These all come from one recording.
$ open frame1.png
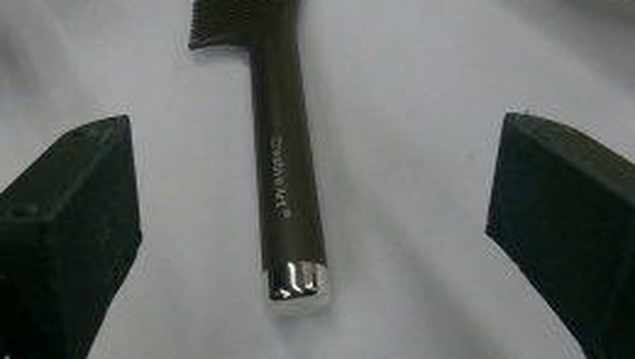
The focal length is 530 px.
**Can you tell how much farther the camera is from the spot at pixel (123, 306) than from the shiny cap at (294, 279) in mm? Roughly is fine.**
29 mm.

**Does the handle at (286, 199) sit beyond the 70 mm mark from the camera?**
Yes.

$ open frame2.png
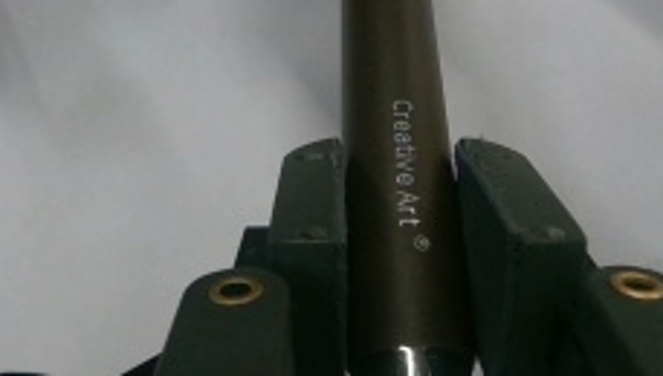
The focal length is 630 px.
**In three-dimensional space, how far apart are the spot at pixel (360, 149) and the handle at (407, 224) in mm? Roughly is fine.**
15 mm.

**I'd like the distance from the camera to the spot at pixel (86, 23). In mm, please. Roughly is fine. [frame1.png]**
244 mm.

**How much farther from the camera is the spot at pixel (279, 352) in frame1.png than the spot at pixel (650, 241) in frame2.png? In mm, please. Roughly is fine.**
23 mm.

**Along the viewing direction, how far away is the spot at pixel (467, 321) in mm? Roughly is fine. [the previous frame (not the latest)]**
153 mm.

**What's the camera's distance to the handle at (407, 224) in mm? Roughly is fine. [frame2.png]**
81 mm.

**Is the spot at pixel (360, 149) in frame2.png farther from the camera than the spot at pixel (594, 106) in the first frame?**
No.

